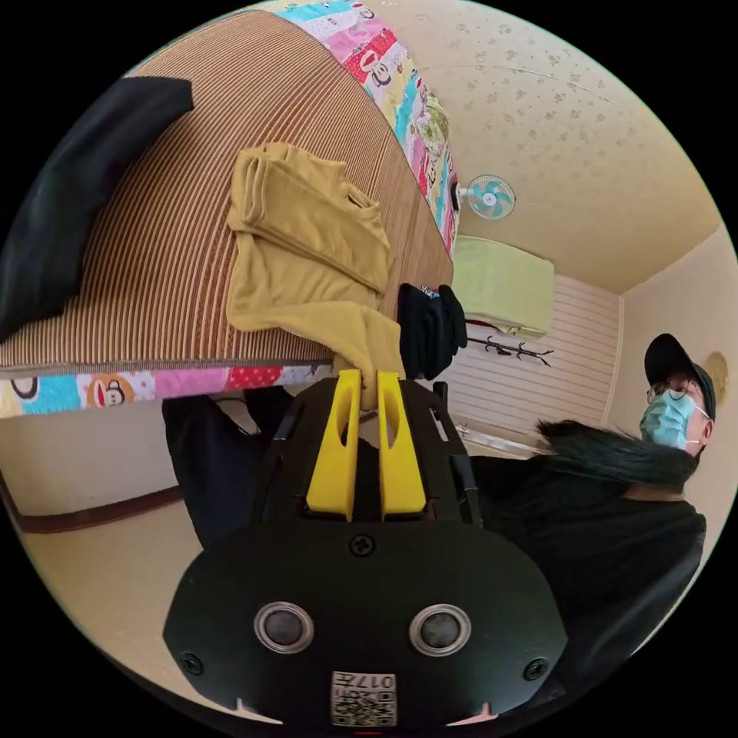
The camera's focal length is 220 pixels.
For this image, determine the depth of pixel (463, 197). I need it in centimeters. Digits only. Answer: 124.2
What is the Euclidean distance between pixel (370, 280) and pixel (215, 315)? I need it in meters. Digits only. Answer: 0.416
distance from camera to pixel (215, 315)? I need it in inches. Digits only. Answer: 10.3
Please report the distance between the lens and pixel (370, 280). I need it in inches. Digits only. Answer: 22.2
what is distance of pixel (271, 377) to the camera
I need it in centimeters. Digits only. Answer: 38.2
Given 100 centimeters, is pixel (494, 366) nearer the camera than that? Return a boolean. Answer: false
